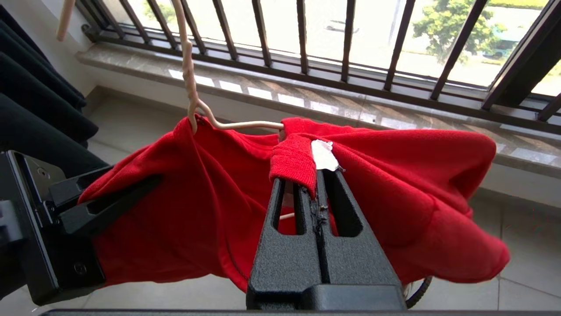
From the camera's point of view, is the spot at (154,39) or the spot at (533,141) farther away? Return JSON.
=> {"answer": "spot at (154,39)"}
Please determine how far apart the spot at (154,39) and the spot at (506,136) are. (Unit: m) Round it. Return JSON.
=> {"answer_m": 1.29}
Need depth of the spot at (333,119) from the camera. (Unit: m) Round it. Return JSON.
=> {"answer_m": 0.92}
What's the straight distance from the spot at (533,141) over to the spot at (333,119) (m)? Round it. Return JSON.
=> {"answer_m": 0.55}
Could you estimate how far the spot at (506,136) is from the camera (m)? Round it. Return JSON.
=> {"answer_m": 0.78}
